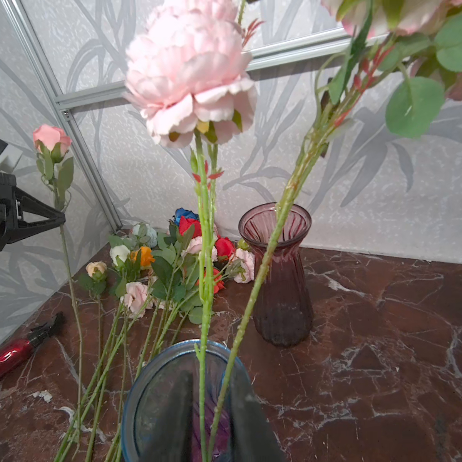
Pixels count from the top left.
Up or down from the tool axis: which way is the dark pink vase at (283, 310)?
down
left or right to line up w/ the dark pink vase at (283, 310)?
right
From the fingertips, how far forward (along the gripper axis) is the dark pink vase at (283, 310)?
9.6 inches
